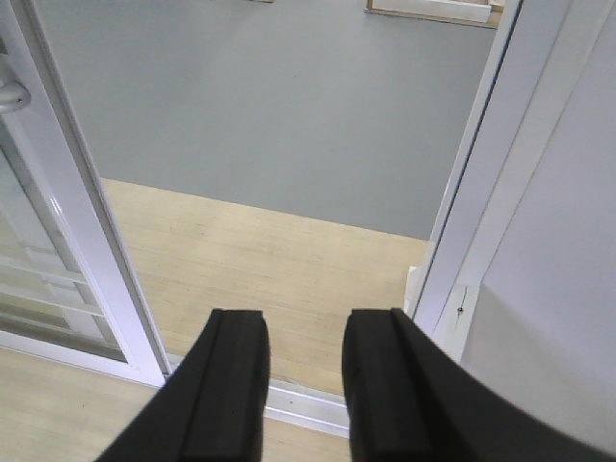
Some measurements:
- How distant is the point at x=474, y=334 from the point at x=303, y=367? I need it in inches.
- 21.4 in
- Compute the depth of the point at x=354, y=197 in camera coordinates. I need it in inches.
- 60.9 in
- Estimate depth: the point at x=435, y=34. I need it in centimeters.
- 241.7 cm
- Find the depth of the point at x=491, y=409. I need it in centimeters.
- 7.4 cm
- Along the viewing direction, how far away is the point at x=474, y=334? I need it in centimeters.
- 65.7 cm
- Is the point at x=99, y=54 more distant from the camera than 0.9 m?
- Yes
